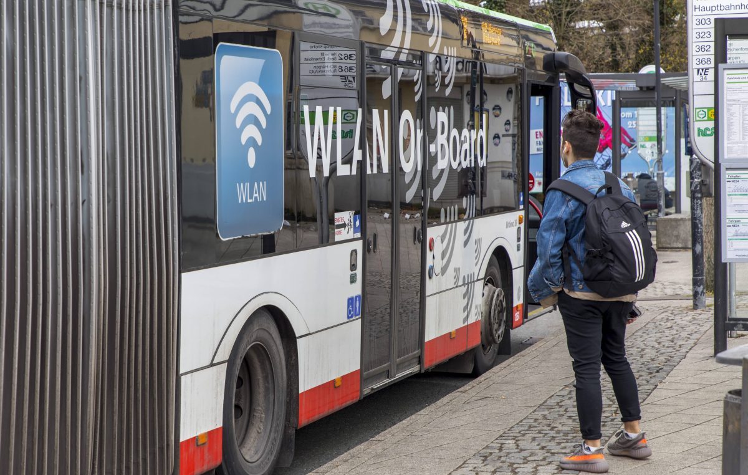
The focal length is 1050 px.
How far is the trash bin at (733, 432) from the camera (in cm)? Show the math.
Endpoints: (732, 389), (730, 474)
Real size: about 27.5 cm
Apparent size = sqrt((732 - 730)^2 + (474 - 389)^2) = 85 px
Distance from the camera = focal length * real size / apparent size = 1050 * 27.5 / 85 = 339.7 cm
